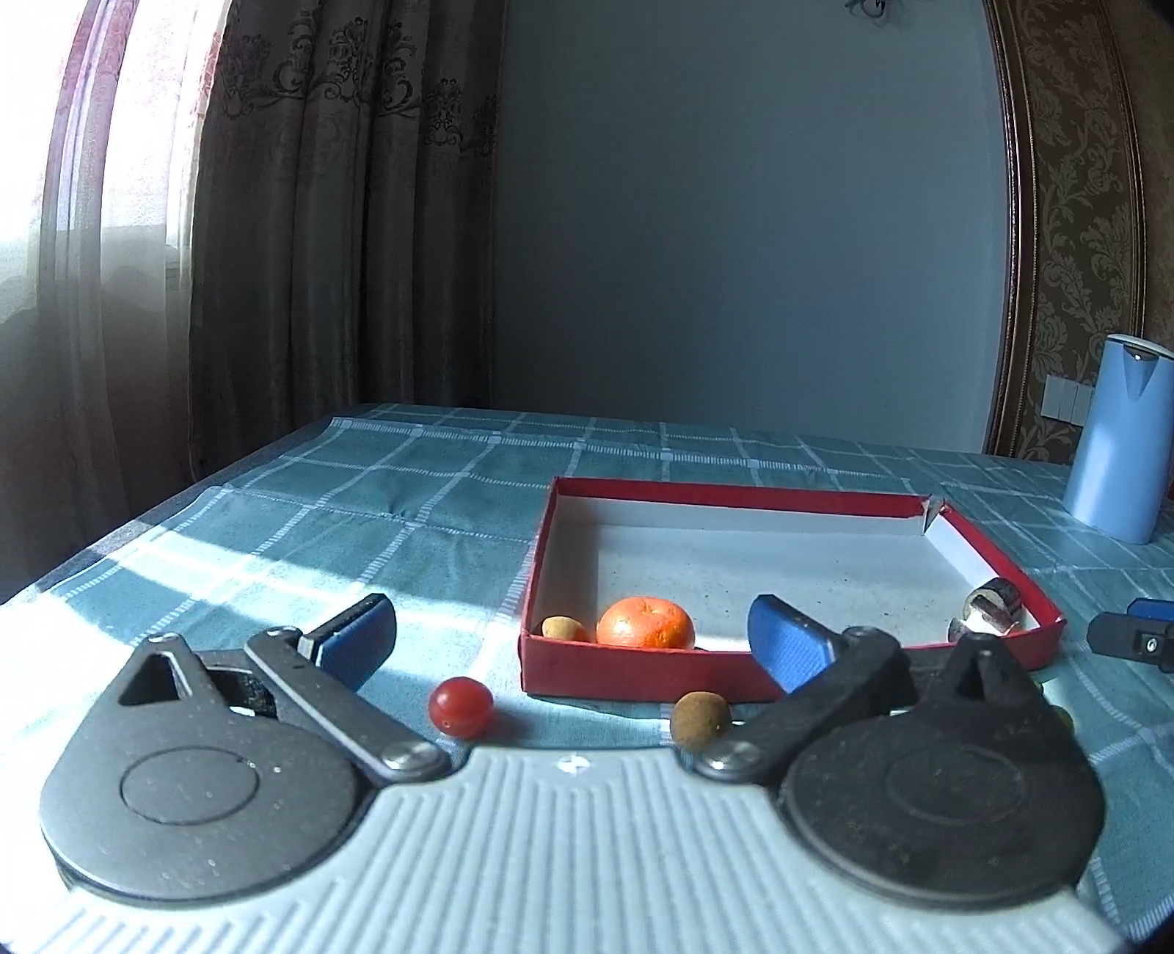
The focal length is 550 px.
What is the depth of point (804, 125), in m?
0.981
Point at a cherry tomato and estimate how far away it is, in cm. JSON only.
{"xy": [460, 704], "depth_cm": 19.3}
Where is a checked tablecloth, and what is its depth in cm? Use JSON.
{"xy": [367, 506], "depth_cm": 39.4}
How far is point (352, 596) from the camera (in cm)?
28.5
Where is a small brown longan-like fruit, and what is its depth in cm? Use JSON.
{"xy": [701, 721], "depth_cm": 19.1}
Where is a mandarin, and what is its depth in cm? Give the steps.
Pixel: (646, 623)
Opposite edges: (597, 623), (692, 623)
Size in pixels = 692 - 597 = 95 px
True size ≈ 4.2 cm
Distance from the camera = focal length · true size / size in pixels = 550 · 4.2 / 95 = 24.3 cm
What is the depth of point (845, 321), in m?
1.071
